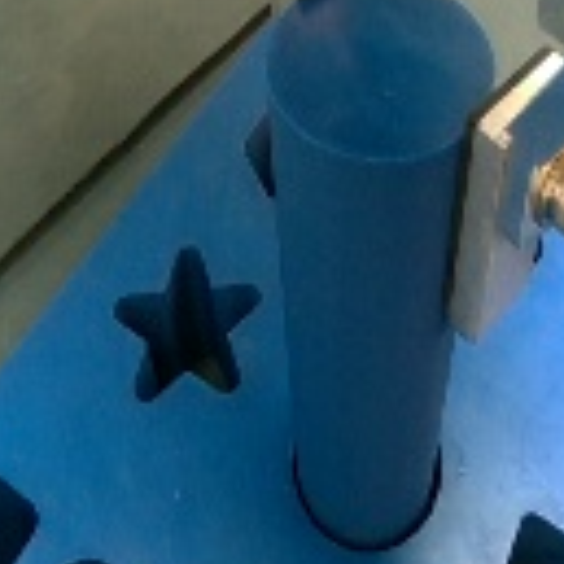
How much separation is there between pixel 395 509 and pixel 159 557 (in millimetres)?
64

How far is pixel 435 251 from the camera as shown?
4.84 inches

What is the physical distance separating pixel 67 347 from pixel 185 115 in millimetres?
148

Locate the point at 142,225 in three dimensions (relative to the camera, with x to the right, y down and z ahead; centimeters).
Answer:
(-4.6, -1.4, 23.8)

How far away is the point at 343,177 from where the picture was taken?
113mm

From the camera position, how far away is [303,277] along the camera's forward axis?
13.4cm

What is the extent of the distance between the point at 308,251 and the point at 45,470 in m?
0.108

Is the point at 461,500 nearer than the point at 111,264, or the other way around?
the point at 461,500

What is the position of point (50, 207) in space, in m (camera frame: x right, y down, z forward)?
(-0.099, -0.024, 0.312)

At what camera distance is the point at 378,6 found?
0.130 metres

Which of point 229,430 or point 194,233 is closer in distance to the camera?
point 229,430

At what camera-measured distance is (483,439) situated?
0.193m

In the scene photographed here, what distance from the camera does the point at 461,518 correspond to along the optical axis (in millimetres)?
182

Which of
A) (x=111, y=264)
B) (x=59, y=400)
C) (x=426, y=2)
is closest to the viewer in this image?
(x=426, y=2)

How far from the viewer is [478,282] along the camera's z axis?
12.3 cm

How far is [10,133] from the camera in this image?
0.302 metres

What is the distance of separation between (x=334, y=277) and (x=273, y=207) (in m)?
0.113

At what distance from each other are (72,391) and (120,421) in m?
0.018

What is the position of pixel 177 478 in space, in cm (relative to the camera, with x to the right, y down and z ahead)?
(-2.9, 4.1, 19.3)

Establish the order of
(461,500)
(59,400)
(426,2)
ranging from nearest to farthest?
(426,2), (461,500), (59,400)

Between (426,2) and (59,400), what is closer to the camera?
(426,2)

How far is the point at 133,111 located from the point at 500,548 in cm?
23.0

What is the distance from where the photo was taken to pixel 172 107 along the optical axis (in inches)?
13.61
